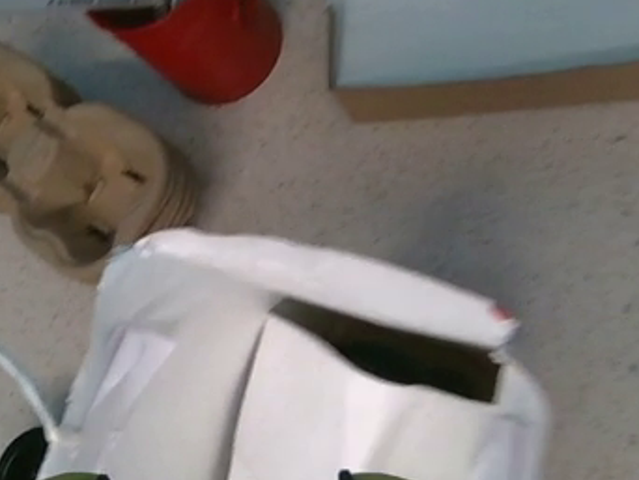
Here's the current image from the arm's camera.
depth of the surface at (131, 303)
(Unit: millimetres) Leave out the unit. 226
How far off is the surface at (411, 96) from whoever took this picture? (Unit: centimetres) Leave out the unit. 44.2
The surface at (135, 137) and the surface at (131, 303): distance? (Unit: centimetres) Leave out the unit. 23.9
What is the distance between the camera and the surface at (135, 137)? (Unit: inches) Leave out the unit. 17.4
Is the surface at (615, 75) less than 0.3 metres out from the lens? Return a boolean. False
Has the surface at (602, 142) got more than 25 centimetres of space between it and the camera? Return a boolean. True
